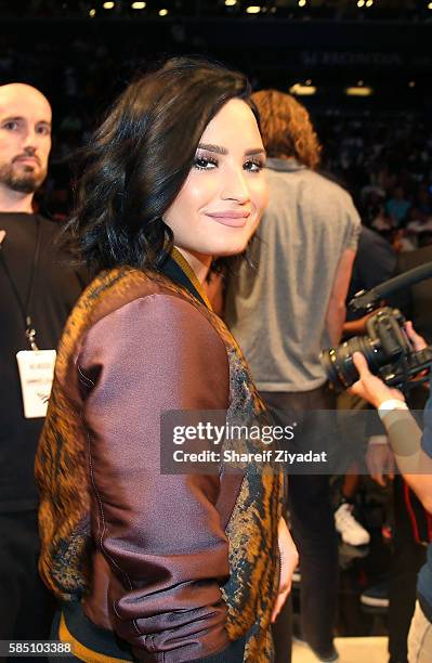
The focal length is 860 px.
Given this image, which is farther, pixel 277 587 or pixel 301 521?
pixel 301 521

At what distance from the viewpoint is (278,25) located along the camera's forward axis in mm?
6367

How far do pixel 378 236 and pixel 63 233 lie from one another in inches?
58.1

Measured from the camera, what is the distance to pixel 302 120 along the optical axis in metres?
2.17

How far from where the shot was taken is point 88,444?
3.07ft

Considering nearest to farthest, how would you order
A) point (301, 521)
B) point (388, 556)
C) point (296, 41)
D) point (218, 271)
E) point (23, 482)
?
1. point (218, 271)
2. point (23, 482)
3. point (301, 521)
4. point (388, 556)
5. point (296, 41)

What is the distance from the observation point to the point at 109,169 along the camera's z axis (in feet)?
3.33

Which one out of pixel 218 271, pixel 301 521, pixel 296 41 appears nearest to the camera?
pixel 218 271

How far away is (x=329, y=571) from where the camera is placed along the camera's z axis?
2.21 meters

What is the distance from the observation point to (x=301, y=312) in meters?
2.18

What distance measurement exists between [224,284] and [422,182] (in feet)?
19.2

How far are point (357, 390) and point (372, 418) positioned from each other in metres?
0.52

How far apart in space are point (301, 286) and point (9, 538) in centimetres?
93

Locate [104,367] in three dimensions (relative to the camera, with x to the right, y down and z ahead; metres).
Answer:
(-0.11, 0.04, 0.84)

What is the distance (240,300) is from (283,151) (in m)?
0.39

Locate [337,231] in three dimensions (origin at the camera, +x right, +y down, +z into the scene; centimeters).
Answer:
(31, -25, 218)

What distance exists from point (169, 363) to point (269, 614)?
371 mm

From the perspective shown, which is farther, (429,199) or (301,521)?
(429,199)

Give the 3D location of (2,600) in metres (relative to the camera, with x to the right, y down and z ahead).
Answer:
(-0.43, 0.55, 1.75)

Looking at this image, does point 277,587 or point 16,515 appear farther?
point 16,515

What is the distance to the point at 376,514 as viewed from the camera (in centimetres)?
306

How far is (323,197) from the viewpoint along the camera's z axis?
7.12 ft

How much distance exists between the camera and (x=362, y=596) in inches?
101
